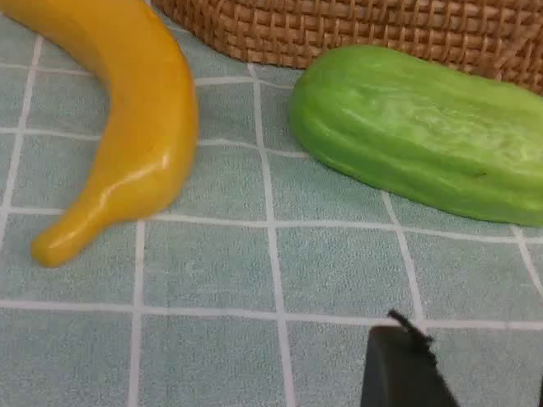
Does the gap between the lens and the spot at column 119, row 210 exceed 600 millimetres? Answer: no
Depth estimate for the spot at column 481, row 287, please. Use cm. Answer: roughly 29 centimetres
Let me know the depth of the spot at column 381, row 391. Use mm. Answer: roughly 100 millimetres
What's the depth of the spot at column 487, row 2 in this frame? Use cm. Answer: roughly 31 centimetres
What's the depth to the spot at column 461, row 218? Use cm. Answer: roughly 31 centimetres
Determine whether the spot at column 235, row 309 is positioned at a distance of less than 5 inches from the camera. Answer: no
